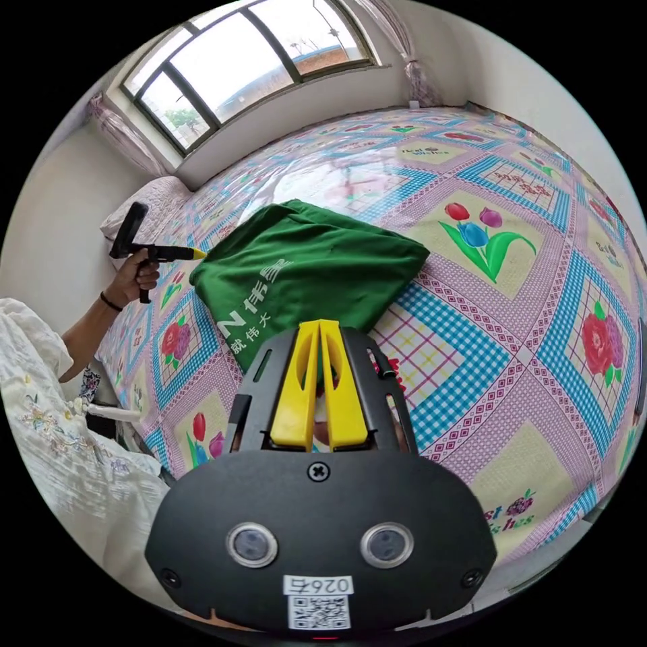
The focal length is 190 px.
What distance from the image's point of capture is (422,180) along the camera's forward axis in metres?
0.349

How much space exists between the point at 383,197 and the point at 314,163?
1.627 ft

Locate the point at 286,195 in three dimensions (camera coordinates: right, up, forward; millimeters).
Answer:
(-132, 455, 552)

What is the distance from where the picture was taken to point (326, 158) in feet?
1.993

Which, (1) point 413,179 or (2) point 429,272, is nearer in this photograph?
(2) point 429,272

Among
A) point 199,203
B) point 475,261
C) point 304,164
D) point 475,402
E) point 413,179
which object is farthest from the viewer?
point 199,203

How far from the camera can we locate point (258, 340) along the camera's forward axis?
0.963 ft

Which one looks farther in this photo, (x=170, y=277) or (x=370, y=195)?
(x=170, y=277)

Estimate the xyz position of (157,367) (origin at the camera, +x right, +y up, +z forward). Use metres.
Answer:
(-0.523, -0.125, 0.443)

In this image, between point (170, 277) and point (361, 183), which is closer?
point (361, 183)

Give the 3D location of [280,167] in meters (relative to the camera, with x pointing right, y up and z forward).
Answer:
(-0.226, 0.823, 0.754)

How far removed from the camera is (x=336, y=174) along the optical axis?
50.1cm

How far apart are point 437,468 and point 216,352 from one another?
412mm

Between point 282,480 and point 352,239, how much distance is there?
32.3 centimetres

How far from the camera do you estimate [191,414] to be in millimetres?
324

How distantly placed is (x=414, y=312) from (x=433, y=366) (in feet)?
0.256

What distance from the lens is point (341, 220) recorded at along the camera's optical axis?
13.31 inches

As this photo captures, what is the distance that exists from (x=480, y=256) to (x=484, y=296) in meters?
0.079

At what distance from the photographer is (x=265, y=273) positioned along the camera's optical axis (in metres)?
0.323

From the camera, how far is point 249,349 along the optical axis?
28.5 centimetres

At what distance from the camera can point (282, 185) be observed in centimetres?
61.1

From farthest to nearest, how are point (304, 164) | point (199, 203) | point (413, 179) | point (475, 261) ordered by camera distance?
point (199, 203)
point (304, 164)
point (413, 179)
point (475, 261)

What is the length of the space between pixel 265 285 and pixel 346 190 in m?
0.357
